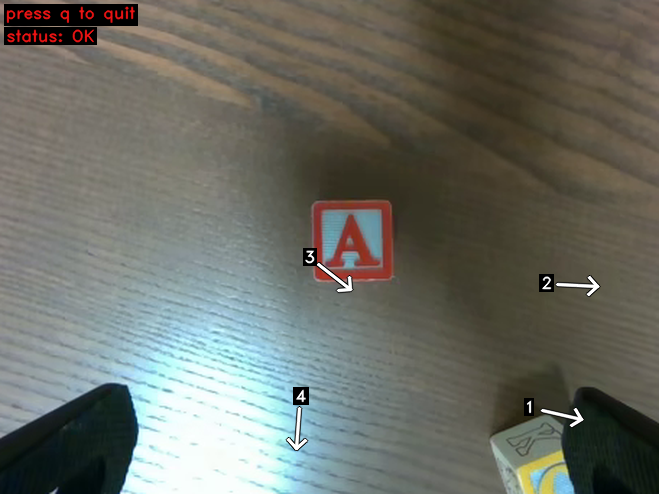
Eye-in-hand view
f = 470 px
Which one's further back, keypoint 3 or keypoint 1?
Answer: Keypoint 3.
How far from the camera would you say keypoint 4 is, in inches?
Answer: 8.1 inches.
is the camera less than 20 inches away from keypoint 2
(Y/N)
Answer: Y.
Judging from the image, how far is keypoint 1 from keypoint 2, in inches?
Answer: 5.6 inches.
